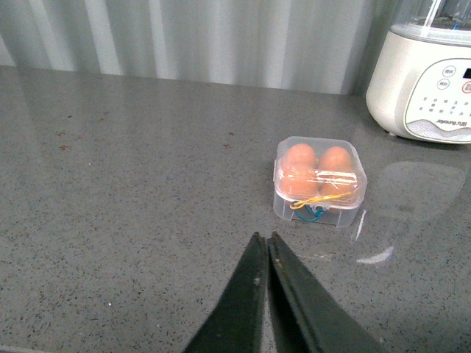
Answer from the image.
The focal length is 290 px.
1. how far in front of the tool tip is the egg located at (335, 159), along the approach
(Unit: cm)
23.0 cm
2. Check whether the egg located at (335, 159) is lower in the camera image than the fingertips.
no
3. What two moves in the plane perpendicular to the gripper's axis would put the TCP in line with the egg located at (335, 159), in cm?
10.9 cm to the right, 8.0 cm down
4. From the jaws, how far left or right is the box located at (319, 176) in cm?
8.3 cm to the right
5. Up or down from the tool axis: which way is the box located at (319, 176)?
down
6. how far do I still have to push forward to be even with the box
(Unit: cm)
20.1 cm
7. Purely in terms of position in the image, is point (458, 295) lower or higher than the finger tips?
lower
